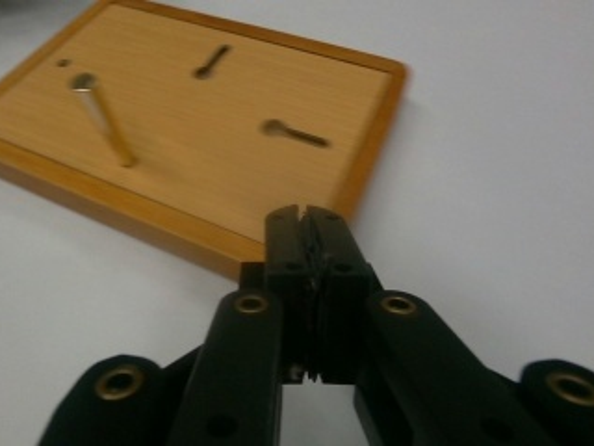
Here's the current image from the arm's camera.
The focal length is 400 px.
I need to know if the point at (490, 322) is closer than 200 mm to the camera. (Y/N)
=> Y
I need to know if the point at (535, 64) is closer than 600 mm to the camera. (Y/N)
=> Y
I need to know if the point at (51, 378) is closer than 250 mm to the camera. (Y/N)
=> Y
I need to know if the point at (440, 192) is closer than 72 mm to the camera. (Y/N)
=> N
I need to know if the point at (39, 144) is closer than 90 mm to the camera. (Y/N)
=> N
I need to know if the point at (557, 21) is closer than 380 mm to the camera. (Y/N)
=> Y
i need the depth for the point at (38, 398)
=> around 121 mm
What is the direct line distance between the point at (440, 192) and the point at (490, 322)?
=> around 57 mm
